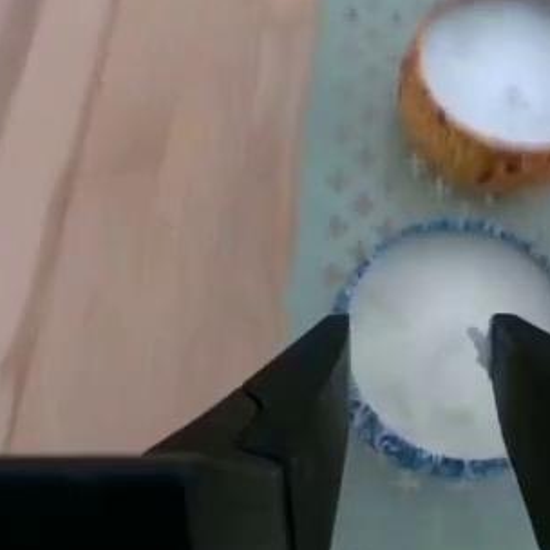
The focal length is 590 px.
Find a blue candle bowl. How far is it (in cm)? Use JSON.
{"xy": [453, 315], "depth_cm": 13.8}
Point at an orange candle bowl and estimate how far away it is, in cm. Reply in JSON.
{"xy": [507, 80], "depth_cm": 16.6}
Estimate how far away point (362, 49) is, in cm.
20.5
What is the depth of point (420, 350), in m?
0.134
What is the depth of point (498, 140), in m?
0.157
